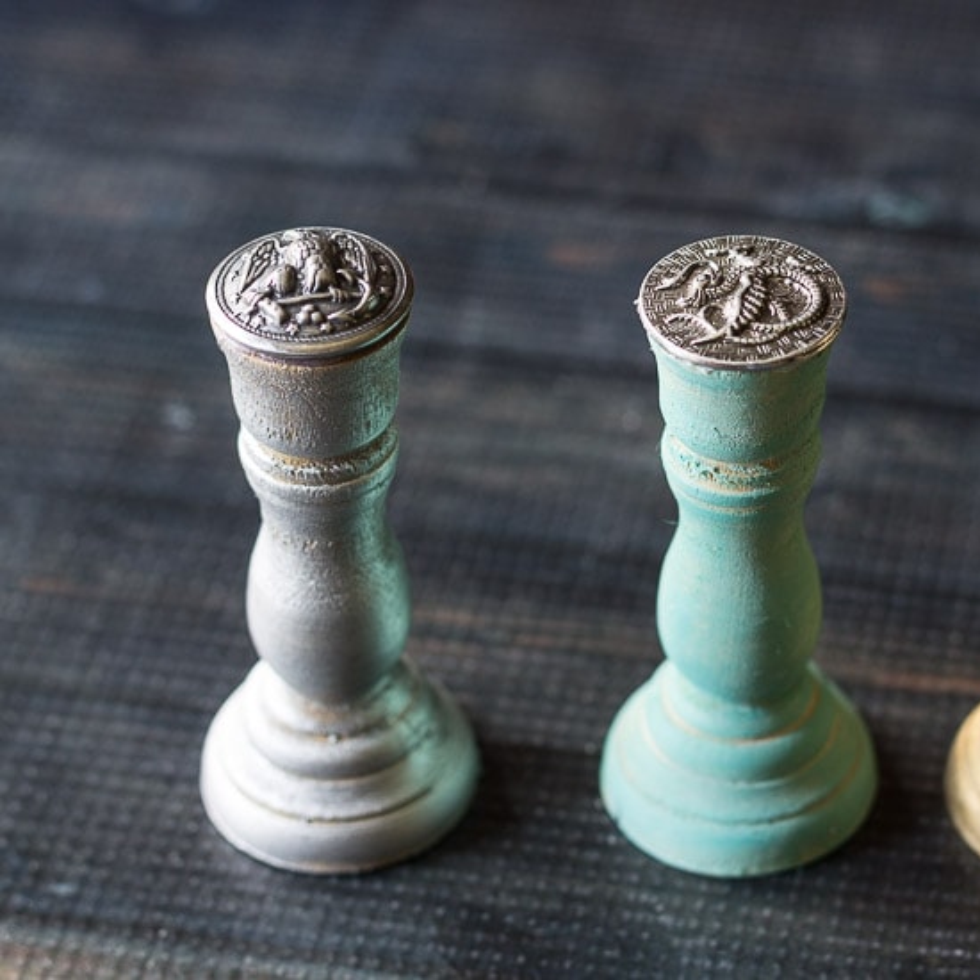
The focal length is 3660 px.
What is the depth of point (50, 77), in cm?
57.5
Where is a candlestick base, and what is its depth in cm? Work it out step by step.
Position in the image: (339, 772)
Edges: (200, 783), (478, 765)
Span in pixels = √((478 − 200)² + (783 − 765)²) = 279 px
Physical span ≈ 3.4 cm
Distance from the camera = focal length × physical span / span in pixels = 3660 × 3.4 / 279 = 44.6 cm
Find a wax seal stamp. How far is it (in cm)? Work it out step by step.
Position in the image: (328, 571)
Edges: (307, 228), (344, 870)
Span in pixels = √((344 − 307)² + (870 − 228)²) = 643 px
Physical span ≈ 7.6 cm
Distance from the camera = focal length × physical span / span in pixels = 3660 × 7.6 / 643 = 43.3 cm
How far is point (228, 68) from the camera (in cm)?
57.7
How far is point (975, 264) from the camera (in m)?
0.539
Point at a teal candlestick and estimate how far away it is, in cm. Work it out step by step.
Position in the image: (740, 578)
Edges: (735, 872), (740, 236)
Span in pixels = √((740 − 735)² + (872 − 236)²) = 636 px
Physical span ≈ 7.5 cm
Distance from the camera = focal length × physical span / span in pixels = 3660 × 7.5 / 636 = 43.2 cm
